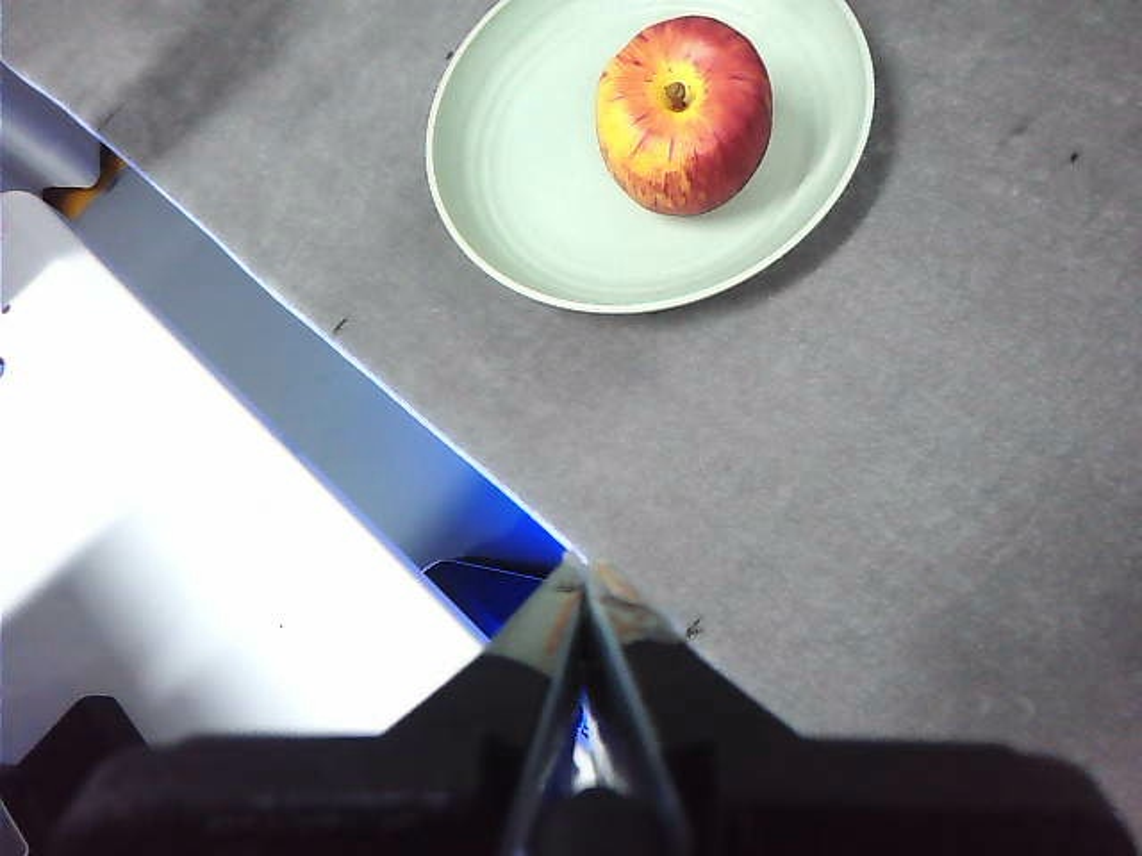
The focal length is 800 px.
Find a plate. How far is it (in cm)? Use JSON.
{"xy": [537, 198], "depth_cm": 38.7}
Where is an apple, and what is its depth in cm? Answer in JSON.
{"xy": [682, 116], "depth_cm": 30.6}
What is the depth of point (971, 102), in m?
0.350
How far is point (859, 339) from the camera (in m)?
0.329
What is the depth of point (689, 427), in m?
0.335
